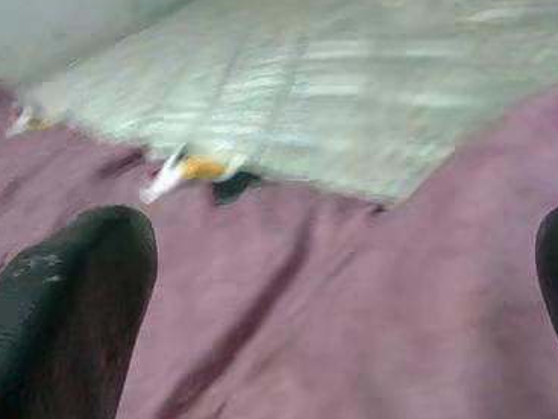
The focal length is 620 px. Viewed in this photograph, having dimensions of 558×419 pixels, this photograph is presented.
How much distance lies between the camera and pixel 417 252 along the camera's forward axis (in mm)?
236

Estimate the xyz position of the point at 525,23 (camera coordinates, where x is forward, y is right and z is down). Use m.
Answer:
(0.476, 0.195, -0.147)

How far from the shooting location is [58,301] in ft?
0.228

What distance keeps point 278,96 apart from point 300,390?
0.428m

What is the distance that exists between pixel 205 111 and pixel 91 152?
123 mm

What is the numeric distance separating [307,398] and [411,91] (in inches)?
12.62

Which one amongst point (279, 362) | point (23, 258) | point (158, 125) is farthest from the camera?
point (158, 125)

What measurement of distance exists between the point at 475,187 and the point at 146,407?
15.7 centimetres

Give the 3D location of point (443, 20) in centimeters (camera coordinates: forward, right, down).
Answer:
(57.0, 15.5, -17.8)

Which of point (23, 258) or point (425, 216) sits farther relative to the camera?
point (425, 216)

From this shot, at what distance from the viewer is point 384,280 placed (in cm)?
23.1

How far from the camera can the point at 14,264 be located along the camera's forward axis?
0.257 feet

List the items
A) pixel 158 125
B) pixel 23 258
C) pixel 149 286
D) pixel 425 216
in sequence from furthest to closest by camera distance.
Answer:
1. pixel 158 125
2. pixel 425 216
3. pixel 149 286
4. pixel 23 258

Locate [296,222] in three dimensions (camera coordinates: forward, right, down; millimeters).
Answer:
(315, 9, 6)

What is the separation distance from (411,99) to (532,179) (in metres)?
0.216

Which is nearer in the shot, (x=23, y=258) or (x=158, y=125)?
(x=23, y=258)

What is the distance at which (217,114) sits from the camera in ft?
2.016

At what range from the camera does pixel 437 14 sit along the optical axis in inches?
23.26

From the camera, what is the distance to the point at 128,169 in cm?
51.4

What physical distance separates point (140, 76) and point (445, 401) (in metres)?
0.832

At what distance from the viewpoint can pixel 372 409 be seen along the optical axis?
185 millimetres

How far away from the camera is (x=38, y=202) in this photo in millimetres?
527

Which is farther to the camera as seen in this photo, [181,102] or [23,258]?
[181,102]
